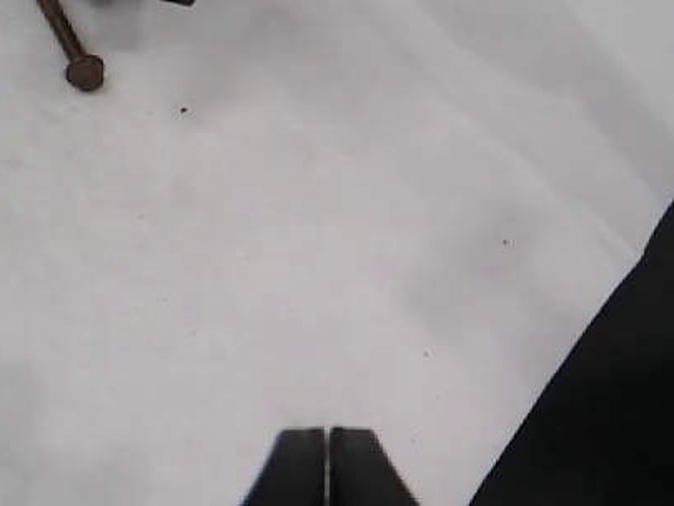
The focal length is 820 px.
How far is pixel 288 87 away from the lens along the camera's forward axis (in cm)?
49.2

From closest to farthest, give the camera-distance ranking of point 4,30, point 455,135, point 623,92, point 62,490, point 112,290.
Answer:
1. point 62,490
2. point 112,290
3. point 4,30
4. point 455,135
5. point 623,92

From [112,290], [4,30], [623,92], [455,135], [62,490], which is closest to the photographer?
[62,490]

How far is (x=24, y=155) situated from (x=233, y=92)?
12.6 centimetres

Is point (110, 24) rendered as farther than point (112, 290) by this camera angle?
Yes

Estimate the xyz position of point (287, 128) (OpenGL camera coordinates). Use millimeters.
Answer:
(-29, 72, -475)

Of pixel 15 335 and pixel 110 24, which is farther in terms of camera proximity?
pixel 110 24

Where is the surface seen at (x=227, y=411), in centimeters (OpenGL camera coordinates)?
(-5.1, -7.3, -37.6)

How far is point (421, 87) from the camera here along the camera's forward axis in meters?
0.537

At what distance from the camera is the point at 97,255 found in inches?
15.37

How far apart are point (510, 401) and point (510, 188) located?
0.481ft

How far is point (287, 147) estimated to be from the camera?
468mm

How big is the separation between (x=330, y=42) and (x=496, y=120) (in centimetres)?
12.2

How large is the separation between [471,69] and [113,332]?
316 mm

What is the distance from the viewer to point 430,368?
432mm

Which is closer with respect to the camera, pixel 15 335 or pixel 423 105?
pixel 15 335

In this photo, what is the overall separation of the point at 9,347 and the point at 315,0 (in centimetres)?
30.4

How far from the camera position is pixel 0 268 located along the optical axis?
0.369 meters

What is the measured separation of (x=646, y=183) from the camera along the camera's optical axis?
0.579 meters

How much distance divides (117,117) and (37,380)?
5.97 inches

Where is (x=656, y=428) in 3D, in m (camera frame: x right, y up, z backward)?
(0.182, -0.100, -0.473)

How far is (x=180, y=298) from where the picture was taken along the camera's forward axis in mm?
396

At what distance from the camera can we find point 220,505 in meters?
0.354
